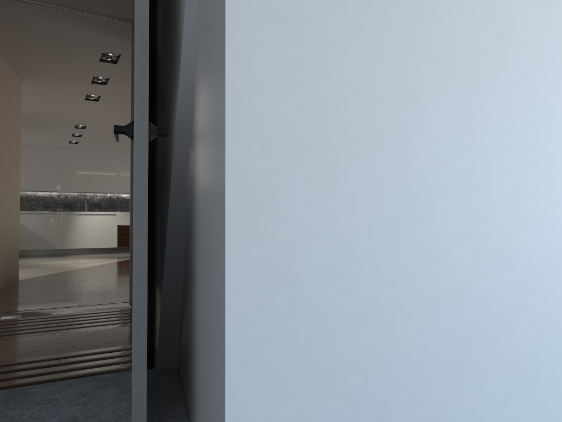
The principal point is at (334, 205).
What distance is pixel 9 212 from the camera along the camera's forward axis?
552 centimetres

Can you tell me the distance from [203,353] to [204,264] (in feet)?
0.78

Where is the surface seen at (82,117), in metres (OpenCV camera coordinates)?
(-4.26, -1.49, 8.17)

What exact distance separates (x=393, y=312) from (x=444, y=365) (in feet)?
0.60

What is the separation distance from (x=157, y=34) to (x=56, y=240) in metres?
10.4

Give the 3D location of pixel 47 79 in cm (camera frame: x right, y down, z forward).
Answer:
(-357, -158, 602)

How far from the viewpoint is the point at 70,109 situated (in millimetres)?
7592

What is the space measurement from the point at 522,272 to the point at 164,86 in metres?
1.53

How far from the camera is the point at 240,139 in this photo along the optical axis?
36.8 inches

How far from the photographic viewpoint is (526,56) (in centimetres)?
122

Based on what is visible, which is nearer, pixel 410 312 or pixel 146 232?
pixel 410 312

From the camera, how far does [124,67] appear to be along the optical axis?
18.4ft

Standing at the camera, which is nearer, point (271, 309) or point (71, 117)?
point (271, 309)

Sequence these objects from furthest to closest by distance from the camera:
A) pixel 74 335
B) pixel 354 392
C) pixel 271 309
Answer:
pixel 74 335 > pixel 354 392 > pixel 271 309

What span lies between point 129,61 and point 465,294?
5.30 metres

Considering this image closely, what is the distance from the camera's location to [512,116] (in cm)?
120

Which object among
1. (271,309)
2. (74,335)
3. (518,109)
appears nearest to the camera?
(271,309)

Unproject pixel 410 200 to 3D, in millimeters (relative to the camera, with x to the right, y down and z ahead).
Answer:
(170, -12, 1077)

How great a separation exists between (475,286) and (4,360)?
2438 mm

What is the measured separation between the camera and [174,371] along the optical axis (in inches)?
87.3

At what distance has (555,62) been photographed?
4.14 ft

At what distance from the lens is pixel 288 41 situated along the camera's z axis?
98 centimetres
